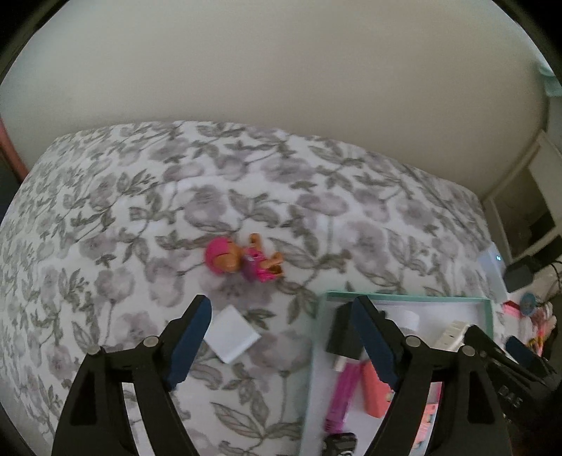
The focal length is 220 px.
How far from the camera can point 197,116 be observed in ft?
1.185

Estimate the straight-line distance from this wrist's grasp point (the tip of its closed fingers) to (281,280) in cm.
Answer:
9.7

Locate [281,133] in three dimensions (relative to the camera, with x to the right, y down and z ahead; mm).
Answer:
(1, -188, 343)

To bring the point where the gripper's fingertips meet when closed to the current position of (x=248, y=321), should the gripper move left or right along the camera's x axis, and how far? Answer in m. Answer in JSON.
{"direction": "left", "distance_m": 0.031}

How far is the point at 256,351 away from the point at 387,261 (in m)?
0.187

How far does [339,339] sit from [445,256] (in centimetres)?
22.9

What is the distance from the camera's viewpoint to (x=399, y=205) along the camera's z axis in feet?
0.967

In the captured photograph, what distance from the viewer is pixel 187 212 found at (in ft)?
0.819

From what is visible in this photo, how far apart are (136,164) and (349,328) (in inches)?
15.25

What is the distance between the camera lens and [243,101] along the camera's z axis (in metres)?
0.334

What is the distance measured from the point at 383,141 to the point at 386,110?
2.64 inches

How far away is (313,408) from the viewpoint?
16.4 cm

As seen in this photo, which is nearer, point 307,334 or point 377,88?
point 307,334

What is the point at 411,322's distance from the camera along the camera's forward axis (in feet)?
0.559

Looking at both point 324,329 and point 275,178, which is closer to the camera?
point 324,329

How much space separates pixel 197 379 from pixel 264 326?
90 mm

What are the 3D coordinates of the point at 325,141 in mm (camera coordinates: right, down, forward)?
(80, -175, 344)

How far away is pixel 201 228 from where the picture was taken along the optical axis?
0.802 feet

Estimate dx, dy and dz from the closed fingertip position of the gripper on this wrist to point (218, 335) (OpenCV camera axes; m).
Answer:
(-0.054, 0.048, 0.042)

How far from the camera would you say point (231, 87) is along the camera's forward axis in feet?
1.025

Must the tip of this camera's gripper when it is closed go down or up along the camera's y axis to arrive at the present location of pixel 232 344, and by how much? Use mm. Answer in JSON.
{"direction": "down", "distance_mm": 56}

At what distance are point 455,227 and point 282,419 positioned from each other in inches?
15.52

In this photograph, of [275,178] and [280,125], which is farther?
[280,125]

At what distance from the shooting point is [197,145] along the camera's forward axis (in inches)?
12.46

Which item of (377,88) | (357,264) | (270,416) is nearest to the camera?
(270,416)

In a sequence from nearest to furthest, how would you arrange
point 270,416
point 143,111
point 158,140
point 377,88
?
point 270,416 < point 377,88 < point 158,140 < point 143,111

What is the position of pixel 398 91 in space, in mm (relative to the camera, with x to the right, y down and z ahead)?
(208, -264, 268)
